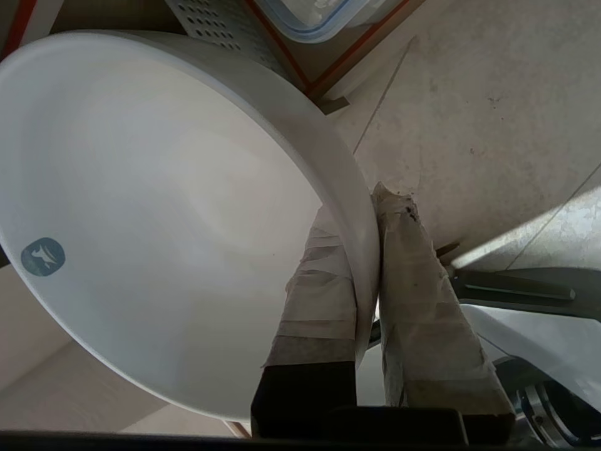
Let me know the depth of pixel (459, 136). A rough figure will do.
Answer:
63 centimeters
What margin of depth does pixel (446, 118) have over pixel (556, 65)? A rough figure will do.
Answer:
9 centimeters
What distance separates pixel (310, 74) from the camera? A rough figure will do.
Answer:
62 centimeters
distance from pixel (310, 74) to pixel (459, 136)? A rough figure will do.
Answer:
26 centimeters
